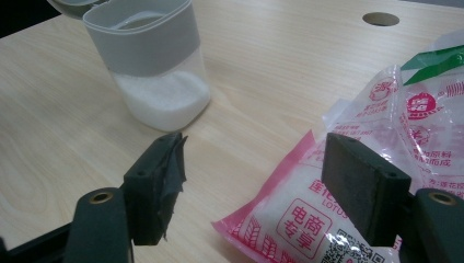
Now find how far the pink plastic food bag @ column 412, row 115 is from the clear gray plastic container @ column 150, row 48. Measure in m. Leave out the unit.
0.189
